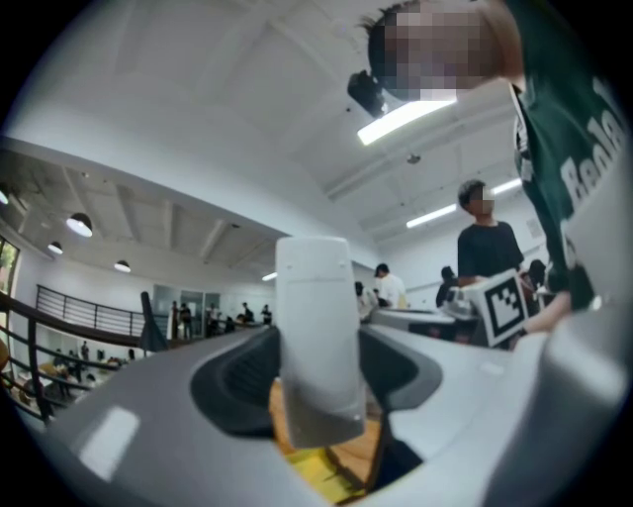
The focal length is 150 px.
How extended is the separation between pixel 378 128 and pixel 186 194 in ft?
6.296

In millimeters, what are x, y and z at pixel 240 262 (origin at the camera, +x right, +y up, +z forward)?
(-2792, -324, 5040)

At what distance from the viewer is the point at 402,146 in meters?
2.002

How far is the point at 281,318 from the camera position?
0.094 m

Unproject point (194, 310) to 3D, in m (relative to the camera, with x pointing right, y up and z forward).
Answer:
(-4.170, -1.907, 4.011)

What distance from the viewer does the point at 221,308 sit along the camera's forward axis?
15.381 feet

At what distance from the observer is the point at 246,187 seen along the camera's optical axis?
4.861ft

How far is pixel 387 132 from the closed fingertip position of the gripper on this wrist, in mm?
1896

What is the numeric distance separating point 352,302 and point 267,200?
1.822 metres

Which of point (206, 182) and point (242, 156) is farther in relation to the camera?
point (242, 156)

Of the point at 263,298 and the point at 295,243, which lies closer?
the point at 295,243

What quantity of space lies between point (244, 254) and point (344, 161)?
13.243 feet

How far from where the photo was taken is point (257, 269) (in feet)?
20.156

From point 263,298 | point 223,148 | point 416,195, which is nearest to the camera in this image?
point 223,148

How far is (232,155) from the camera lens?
1.417 m

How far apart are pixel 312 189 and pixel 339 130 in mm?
1082

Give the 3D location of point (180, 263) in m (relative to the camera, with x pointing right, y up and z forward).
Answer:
(-4.566, -0.331, 3.920)

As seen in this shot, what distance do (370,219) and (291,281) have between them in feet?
13.610

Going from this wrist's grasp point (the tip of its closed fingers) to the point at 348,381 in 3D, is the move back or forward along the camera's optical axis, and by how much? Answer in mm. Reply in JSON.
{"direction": "back", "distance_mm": 26}

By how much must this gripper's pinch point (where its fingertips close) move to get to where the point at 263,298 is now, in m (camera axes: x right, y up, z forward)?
(-2.362, -1.875, 5.982)

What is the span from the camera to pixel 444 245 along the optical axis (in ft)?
11.316

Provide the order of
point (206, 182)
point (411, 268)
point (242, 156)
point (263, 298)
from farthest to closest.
point (263, 298) > point (411, 268) > point (242, 156) > point (206, 182)

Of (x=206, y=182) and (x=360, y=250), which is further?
(x=360, y=250)

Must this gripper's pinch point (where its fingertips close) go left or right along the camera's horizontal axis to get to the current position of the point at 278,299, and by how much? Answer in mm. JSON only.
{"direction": "left", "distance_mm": 35}

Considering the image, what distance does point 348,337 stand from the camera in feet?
0.307

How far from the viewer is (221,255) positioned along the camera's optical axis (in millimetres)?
4820

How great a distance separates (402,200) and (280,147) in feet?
9.549
